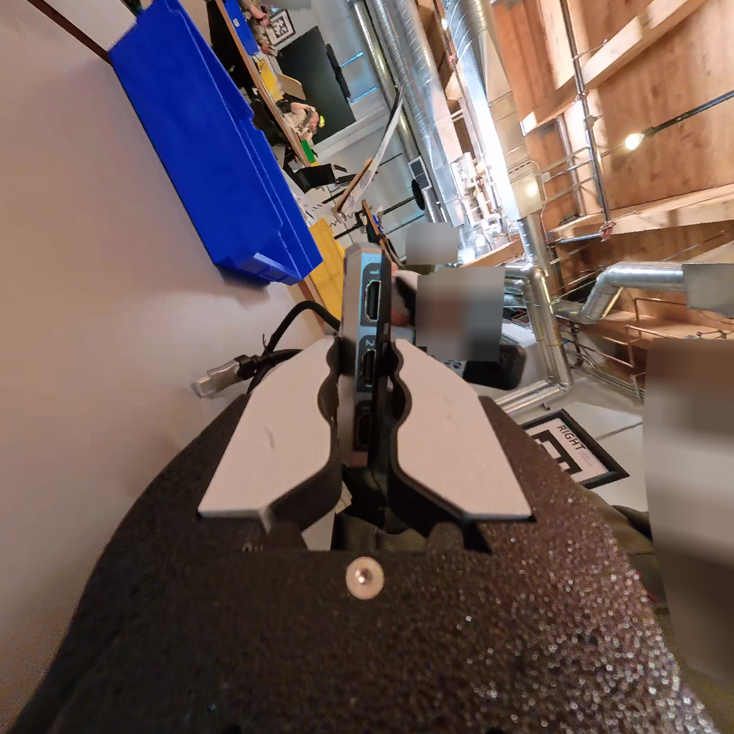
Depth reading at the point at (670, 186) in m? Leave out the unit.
2.637

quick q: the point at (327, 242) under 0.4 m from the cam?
No

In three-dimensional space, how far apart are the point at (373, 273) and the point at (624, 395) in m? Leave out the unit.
4.493

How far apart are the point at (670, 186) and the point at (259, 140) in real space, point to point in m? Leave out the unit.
3.675

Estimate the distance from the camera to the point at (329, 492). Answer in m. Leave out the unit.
0.072

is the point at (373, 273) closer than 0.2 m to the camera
Yes

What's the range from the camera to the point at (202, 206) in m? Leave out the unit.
0.369

